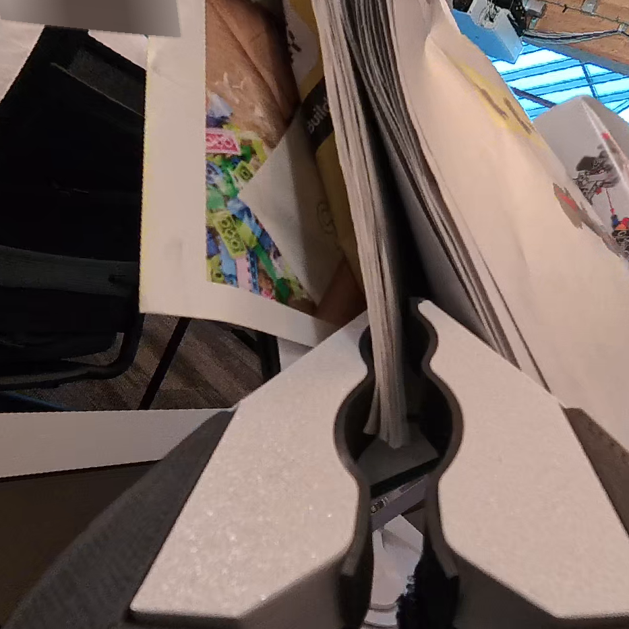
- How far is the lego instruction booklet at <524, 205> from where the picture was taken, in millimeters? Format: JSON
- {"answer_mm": 200}
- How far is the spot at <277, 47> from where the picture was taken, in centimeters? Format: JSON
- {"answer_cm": 15.5}
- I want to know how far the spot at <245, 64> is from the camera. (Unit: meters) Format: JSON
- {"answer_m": 0.144}
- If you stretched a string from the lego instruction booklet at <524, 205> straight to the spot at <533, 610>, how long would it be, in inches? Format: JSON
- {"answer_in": 6.7}
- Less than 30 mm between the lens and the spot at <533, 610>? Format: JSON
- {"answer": false}
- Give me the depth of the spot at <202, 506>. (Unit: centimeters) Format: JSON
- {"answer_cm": 7.8}
